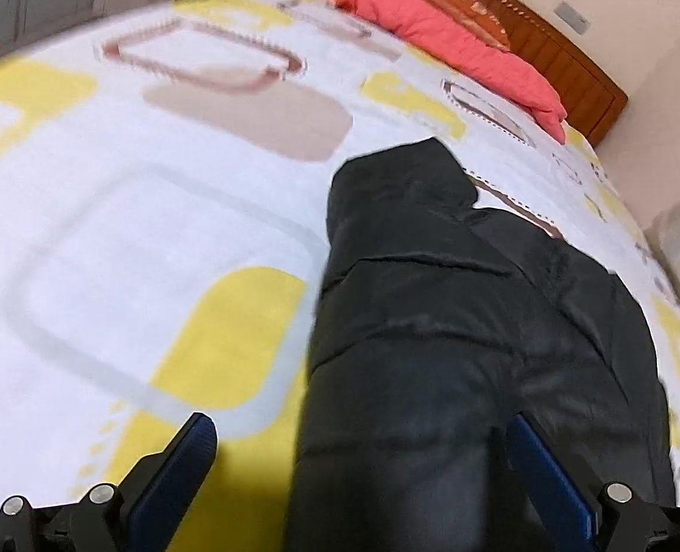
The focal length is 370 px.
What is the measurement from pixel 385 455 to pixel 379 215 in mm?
119

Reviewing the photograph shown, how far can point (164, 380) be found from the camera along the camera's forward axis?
0.490 ft

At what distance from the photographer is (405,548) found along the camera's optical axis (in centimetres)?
8.3

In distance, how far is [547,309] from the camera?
14.5 centimetres

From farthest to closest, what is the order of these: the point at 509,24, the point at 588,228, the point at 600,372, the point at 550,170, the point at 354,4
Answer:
1. the point at 509,24
2. the point at 354,4
3. the point at 550,170
4. the point at 588,228
5. the point at 600,372

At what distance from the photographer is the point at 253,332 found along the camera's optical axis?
0.184 m

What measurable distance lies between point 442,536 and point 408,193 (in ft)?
0.544

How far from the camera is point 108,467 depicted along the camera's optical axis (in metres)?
0.115

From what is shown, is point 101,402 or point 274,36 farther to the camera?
point 274,36

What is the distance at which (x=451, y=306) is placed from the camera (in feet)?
0.458

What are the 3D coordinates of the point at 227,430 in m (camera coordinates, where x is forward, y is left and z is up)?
(0.148, 0.051, -0.067)

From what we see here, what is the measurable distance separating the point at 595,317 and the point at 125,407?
222 millimetres

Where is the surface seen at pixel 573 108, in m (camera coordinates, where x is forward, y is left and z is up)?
(1.335, -1.063, 0.826)

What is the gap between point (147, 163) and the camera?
0.744ft

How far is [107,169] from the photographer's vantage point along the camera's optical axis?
0.685 feet

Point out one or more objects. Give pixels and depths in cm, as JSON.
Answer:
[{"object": "red pillow", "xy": [451, 35], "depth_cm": 95.6}, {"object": "headboard", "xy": [534, 41], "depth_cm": 120.7}, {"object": "bed", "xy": [84, 242], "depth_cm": 17.1}]

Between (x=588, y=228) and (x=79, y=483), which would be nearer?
(x=79, y=483)

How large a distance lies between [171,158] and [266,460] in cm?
21.2
